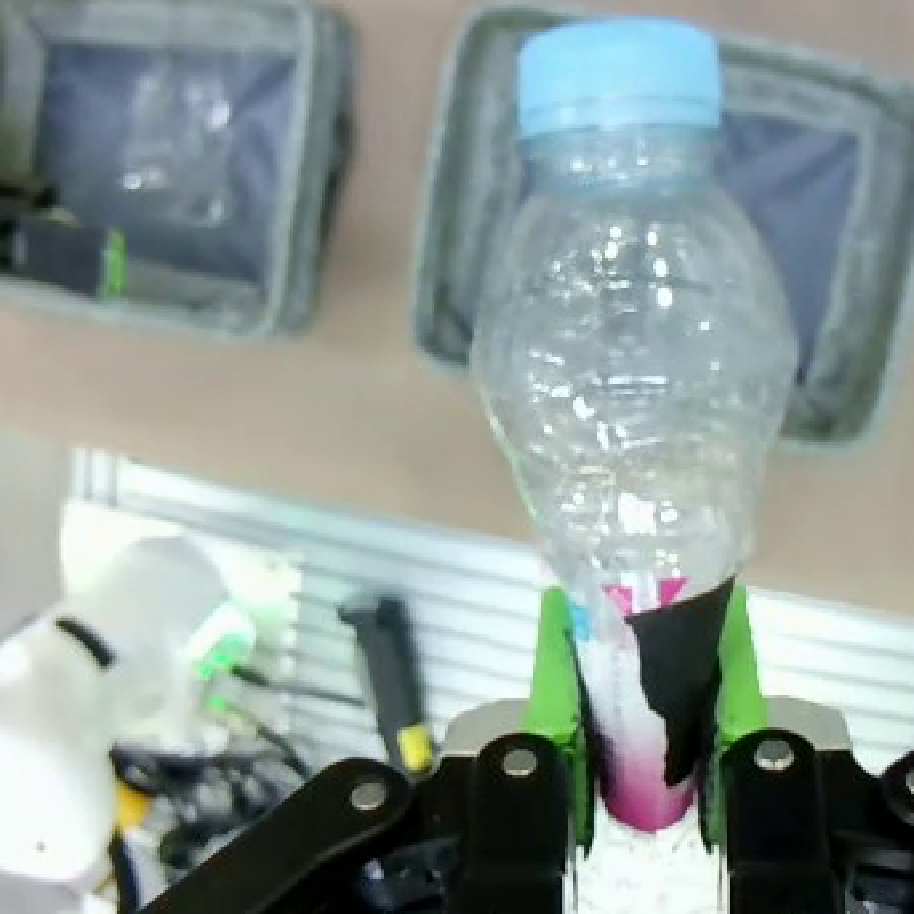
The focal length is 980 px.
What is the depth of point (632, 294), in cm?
13.1
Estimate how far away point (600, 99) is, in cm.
13.4
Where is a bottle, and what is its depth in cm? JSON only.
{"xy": [632, 358], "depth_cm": 12.9}
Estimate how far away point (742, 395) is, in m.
0.129
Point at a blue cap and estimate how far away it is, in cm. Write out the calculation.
Location: (608, 73)
Opposite edges: (518, 81), (720, 70)
Apparent size = √((720 - 518)² + (81 - 70)²) = 202 px
Actual size ≈ 3.0 cm
Depth = focal length · actual size / apparent size = 980 · 3.0 / 202 = 14.6 cm
